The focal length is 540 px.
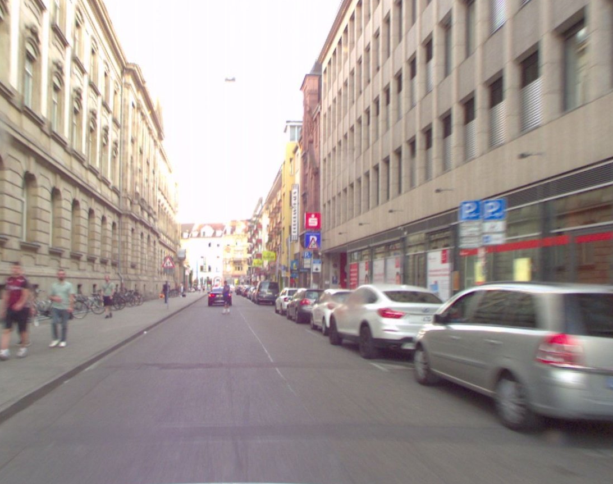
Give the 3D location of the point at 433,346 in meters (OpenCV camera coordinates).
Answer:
(1.76, 1.54, 8.36)

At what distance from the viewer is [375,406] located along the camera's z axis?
23.0 feet

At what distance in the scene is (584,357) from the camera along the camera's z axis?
5.70 meters

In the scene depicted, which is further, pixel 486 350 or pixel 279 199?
pixel 279 199

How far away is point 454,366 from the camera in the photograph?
25.1 ft

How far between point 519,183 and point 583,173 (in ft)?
7.68

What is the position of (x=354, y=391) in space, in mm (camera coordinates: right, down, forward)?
(614, 2131, 7928)

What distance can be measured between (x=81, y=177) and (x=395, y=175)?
16.1 m

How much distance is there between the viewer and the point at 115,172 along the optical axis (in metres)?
37.4

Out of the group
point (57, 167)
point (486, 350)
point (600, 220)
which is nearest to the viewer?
point (486, 350)

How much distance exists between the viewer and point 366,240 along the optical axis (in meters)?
30.6

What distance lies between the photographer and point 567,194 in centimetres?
1377

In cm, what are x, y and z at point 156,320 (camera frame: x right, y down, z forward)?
(-665, 337, 2279)

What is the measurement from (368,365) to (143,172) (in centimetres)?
3935

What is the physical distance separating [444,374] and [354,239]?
24.8 m

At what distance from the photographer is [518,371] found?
239 inches

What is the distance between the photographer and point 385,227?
26910mm

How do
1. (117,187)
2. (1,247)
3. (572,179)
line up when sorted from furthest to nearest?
(117,187) → (1,247) → (572,179)

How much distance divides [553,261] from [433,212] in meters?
7.44

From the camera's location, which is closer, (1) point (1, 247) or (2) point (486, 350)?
(2) point (486, 350)

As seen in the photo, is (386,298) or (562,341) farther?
(386,298)

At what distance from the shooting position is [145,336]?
54.7 feet

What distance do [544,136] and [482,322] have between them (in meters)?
9.07
